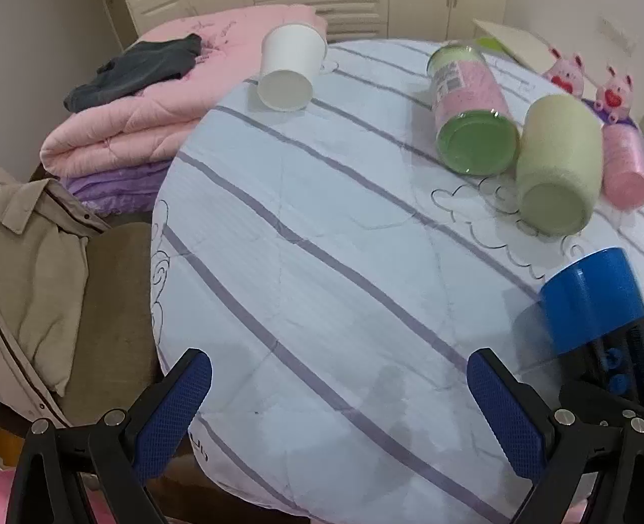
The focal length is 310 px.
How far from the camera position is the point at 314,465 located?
12.9 cm

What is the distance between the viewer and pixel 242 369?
0.15 m

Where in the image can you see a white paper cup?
[288,67]

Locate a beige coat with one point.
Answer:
[7, 264]

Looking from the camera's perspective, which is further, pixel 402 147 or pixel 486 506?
pixel 402 147

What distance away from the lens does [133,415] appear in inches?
2.68

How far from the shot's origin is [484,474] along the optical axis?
11.3 cm

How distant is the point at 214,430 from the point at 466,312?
0.15 metres

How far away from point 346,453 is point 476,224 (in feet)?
0.50

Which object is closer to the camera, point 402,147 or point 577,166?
point 577,166

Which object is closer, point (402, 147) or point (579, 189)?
point (579, 189)

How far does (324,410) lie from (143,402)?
0.09 metres

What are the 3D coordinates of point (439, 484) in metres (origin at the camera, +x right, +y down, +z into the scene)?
(0.055, 0.109, 0.114)

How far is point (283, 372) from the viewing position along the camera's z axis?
5.95 inches

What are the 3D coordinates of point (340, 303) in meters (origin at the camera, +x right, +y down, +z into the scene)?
(0.009, 0.022, 0.162)

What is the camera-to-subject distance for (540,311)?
0.483ft

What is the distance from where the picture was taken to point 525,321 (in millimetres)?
146

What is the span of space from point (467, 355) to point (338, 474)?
0.09m

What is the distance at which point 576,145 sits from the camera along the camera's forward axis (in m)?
0.14
